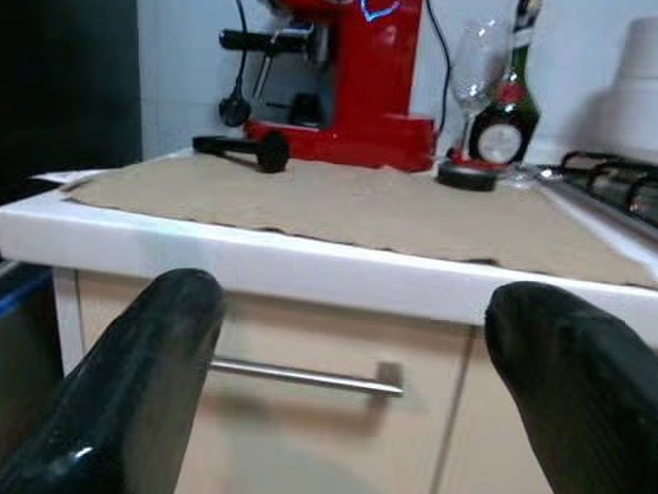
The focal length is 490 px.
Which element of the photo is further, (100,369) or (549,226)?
(549,226)

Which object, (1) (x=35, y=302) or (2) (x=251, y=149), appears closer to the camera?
(1) (x=35, y=302)

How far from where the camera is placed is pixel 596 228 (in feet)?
1.461

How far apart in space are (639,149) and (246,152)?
1.629 ft

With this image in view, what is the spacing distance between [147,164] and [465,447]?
1.278ft

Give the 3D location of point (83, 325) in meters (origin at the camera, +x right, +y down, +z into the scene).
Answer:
(-0.183, 0.058, 0.359)

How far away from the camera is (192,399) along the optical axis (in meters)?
0.085

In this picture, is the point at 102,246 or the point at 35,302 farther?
the point at 35,302

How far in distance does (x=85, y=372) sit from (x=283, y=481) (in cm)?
36.7

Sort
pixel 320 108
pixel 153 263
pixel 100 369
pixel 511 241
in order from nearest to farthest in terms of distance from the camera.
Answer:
1. pixel 100 369
2. pixel 153 263
3. pixel 511 241
4. pixel 320 108

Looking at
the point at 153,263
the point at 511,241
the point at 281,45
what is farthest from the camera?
the point at 281,45

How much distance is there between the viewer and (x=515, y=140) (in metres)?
0.727

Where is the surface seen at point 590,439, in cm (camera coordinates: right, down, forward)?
(3.7, 2.7, 6.9)

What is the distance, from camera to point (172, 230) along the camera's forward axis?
320 millimetres

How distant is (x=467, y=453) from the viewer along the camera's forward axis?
362 millimetres

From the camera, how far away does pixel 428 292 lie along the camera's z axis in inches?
12.28

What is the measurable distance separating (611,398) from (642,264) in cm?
33.8

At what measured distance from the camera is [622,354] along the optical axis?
0.069 meters

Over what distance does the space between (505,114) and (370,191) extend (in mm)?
334

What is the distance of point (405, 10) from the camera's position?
0.620 meters

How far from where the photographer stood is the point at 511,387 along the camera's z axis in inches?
3.79

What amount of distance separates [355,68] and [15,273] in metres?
0.449

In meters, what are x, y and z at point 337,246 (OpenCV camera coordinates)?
(0.005, 0.000, 0.322)
